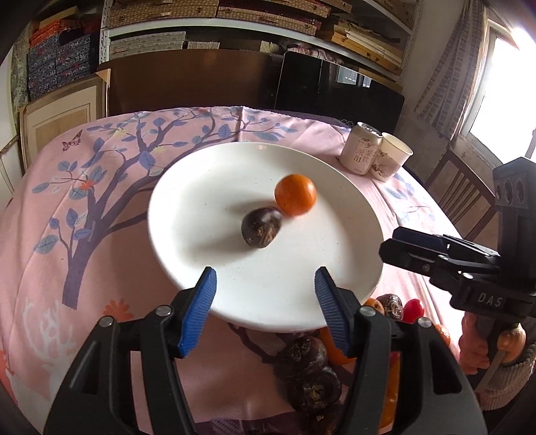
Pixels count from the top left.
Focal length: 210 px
Suppose a laser rangefinder on the camera measures both. Which reflection returns later, the orange at (294, 192) or the dark brown round fruit at (304, 357)?
a) the orange b) the dark brown round fruit
a

With a dark bar growing down from the image's top, would the orange at (294, 192) stay uncovered longer than the dark brown round fruit at (304, 357)?
a) yes b) no
b

